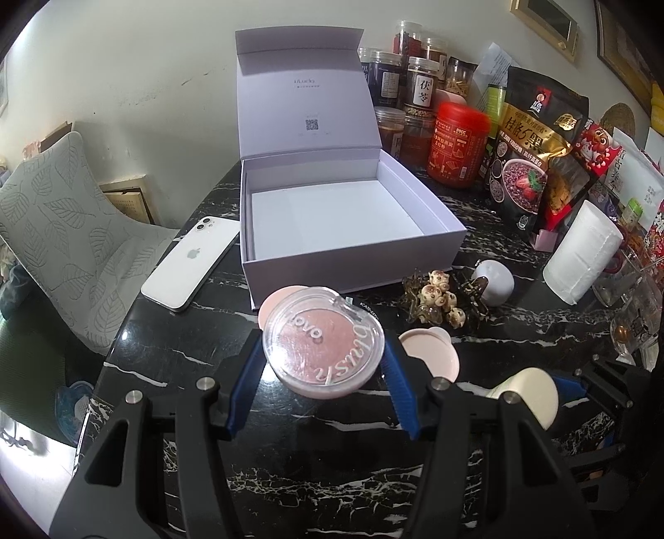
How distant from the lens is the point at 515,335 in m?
0.210

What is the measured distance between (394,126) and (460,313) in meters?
0.332

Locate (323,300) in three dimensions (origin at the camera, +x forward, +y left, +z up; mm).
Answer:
(124, 0, -17)

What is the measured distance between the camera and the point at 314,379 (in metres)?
0.097

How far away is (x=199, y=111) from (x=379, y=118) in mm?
487

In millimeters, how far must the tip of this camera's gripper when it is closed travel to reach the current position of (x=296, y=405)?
85

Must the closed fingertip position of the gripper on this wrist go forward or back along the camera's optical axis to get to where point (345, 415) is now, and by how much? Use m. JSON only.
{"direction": "forward", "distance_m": 0.037}

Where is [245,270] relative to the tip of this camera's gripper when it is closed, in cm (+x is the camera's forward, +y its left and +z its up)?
(6.6, 6.2, 3.1)

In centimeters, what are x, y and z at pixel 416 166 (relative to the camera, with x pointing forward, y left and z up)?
(45.4, -18.3, 19.5)

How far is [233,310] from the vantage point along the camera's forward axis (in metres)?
0.231

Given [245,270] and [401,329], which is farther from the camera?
[401,329]

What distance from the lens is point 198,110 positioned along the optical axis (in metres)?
0.532

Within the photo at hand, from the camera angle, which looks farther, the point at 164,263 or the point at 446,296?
the point at 164,263

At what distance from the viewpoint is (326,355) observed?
10.4cm

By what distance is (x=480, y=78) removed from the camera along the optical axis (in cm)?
37.6

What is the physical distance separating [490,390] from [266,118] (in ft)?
1.465

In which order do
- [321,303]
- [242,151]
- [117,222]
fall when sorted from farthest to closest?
[117,222] > [242,151] > [321,303]

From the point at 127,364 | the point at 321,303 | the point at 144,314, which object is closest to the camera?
the point at 321,303

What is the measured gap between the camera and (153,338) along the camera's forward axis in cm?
20.1

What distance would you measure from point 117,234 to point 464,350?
0.934 m

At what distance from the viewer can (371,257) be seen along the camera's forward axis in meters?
0.224

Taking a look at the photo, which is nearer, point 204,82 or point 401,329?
point 401,329

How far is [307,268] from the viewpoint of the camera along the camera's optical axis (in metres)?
0.213

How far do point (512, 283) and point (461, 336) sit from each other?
0.084 meters

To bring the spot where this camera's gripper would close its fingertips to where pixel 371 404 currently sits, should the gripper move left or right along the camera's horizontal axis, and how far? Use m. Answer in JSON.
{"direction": "right", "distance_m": 0.037}

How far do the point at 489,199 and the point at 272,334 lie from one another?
482mm

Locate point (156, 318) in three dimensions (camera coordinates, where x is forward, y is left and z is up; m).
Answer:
(0.217, 0.173, -0.054)
